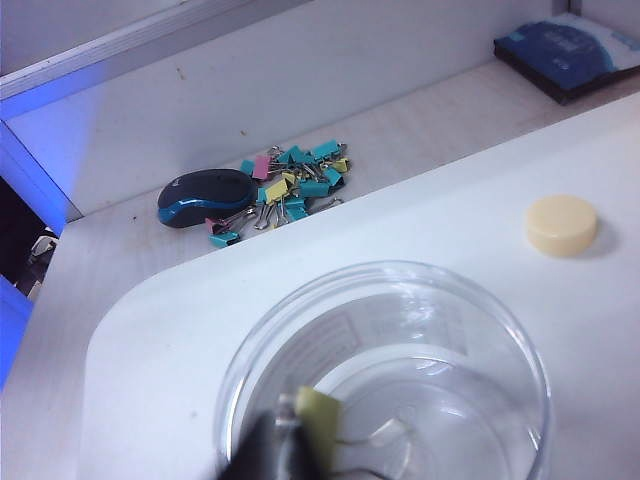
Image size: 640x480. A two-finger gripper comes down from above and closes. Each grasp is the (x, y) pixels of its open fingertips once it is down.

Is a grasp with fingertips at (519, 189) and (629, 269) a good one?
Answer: Yes

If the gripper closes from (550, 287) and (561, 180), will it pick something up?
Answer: Yes

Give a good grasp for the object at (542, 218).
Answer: [[502, 226], [622, 229]]

